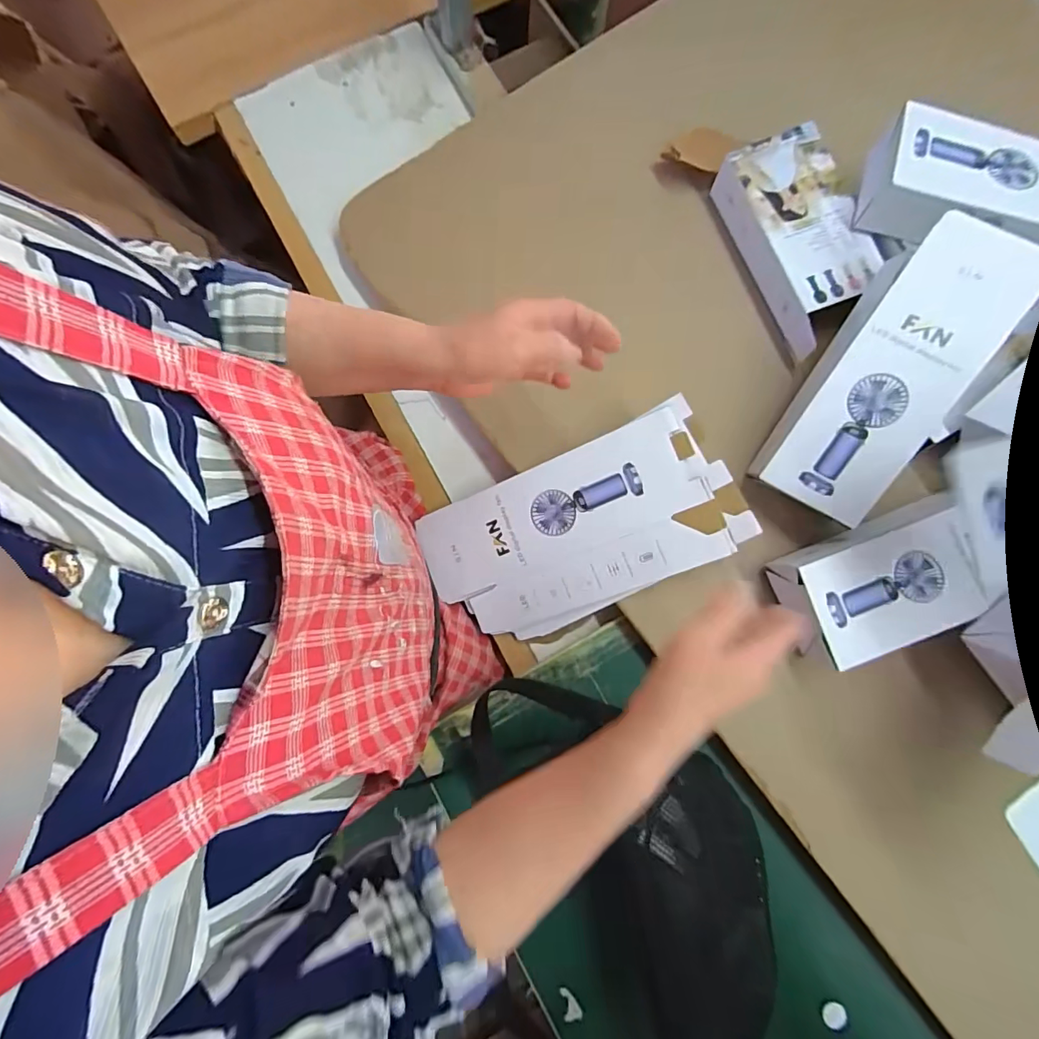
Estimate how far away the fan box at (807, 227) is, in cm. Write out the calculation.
Endpoints: (720, 165), (814, 350)
Actual size ≈ 21.7 cm
Size in pixels = √((814 − 720)² + (350 − 165)²) = 208 px
Focal length ≈ 490 px
Depth = focal length × actual size / size in pixels = 490 × 21.7 / 208 = 51.1 cm
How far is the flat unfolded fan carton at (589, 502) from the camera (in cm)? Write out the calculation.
Endpoints: (440, 598), (724, 463)
Actual size ≈ 31.0 cm
Size in pixels = √((724 − 440)² + (598 − 463)²) = 314 px
Depth = focal length × actual size / size in pixels = 490 × 31.0 / 314 = 48.4 cm
